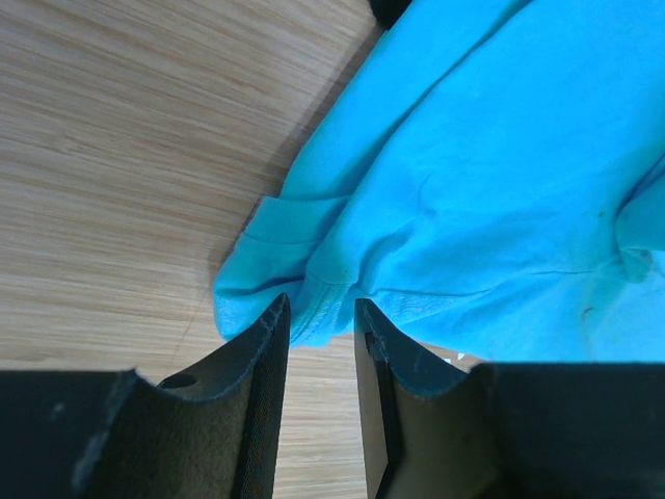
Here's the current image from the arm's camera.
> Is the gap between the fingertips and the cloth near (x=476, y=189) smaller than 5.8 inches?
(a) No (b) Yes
(b)
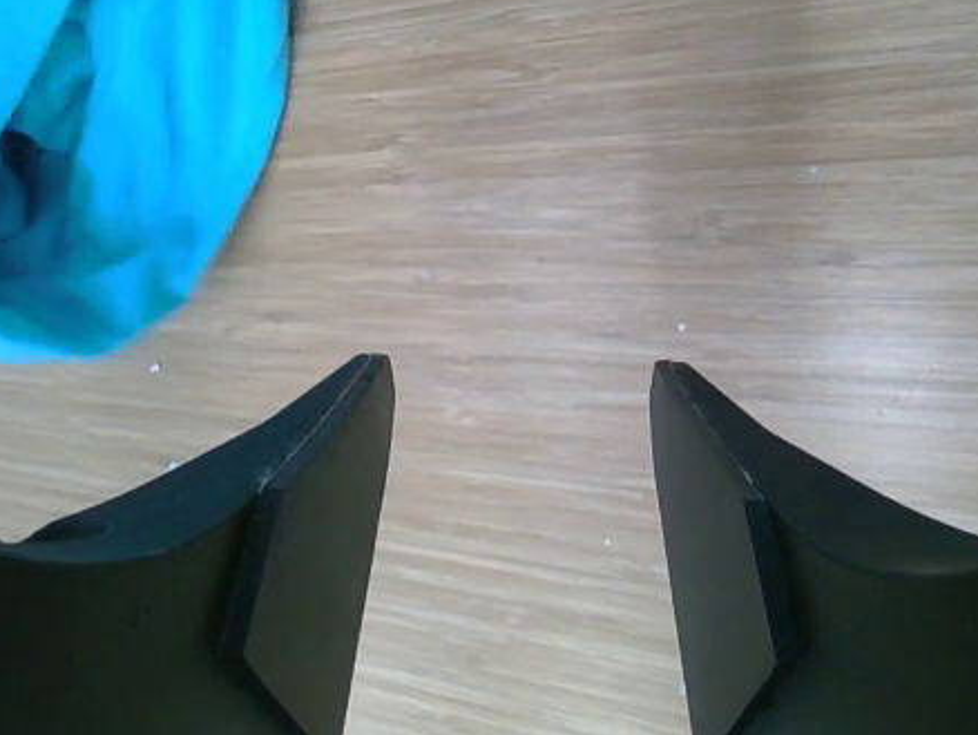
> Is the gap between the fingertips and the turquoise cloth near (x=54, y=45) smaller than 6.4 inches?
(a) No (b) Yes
(a)
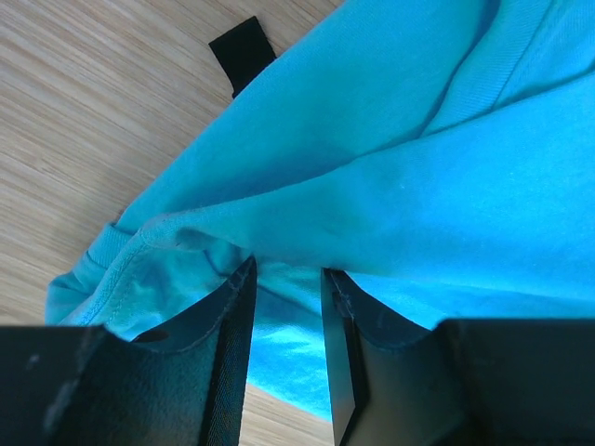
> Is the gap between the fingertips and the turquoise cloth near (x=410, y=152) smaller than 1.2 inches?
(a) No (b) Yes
(a)
